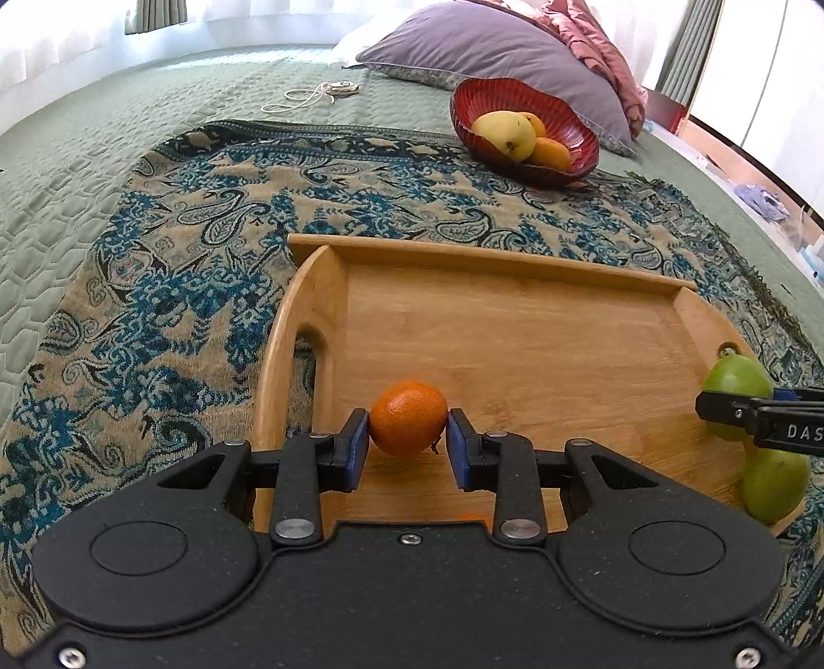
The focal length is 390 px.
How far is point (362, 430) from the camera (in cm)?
12.4
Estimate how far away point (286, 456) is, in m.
0.09
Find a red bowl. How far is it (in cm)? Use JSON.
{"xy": [473, 98], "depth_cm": 46.1}
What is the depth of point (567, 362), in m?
0.23
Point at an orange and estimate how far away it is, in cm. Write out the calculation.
Location: (407, 419)
Edge pixels: (402, 456), (413, 380)
Size in the image = √((413 − 402)² + (456 − 380)²) = 77 px
True size ≈ 3.0 cm
Depth = focal length × true size / size in the image = 390 × 3.0 / 77 = 15.2 cm
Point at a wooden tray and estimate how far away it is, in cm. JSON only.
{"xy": [553, 351], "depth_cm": 23.7}
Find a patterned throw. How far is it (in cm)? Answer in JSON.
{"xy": [144, 370], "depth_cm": 18.0}
